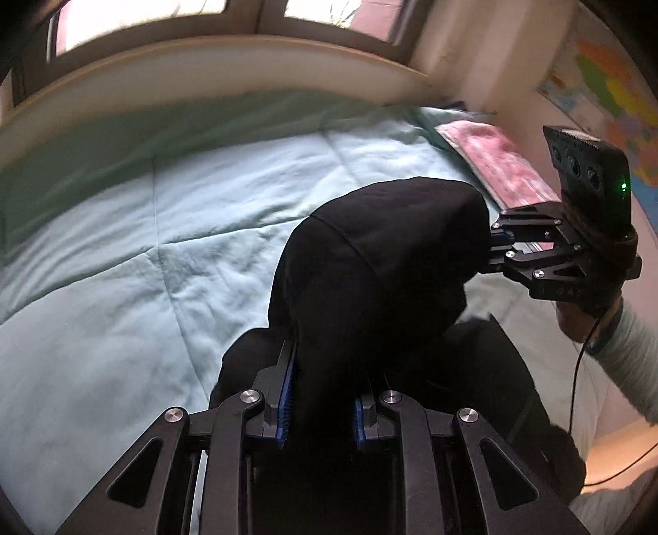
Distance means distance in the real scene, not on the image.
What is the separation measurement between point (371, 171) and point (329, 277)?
0.446 meters

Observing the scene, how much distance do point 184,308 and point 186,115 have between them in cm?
36.7

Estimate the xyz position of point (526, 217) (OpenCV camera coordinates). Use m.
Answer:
(0.189, -0.059, 0.176)

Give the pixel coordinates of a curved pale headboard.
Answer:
(206, 66)

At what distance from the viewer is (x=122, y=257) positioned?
239 millimetres

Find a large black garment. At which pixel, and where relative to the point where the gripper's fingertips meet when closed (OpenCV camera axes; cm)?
[383,264], offset (2.2, -4.1, -3.9)

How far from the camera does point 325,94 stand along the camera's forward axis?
0.503 meters

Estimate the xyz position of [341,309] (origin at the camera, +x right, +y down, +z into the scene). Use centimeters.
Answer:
(0.6, 1.0, 9.2)

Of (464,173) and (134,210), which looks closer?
(134,210)

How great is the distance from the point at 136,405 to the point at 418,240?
266mm

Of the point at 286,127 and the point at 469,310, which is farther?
the point at 286,127

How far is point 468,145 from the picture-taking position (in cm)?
58.2

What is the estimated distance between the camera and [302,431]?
0.281 feet

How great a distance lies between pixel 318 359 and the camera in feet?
0.294

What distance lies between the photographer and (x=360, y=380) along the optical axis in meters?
0.086

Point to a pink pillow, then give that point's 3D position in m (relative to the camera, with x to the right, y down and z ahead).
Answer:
(494, 165), at (0.495, -0.335, 0.562)

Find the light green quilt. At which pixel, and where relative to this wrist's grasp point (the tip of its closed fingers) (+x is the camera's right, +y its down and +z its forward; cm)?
(165, 231), offset (-20.3, -9.8, 14.7)

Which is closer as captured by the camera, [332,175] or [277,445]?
[277,445]

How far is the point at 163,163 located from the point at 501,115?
3.378ft

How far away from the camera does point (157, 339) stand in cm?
21.4

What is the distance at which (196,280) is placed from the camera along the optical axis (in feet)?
0.865
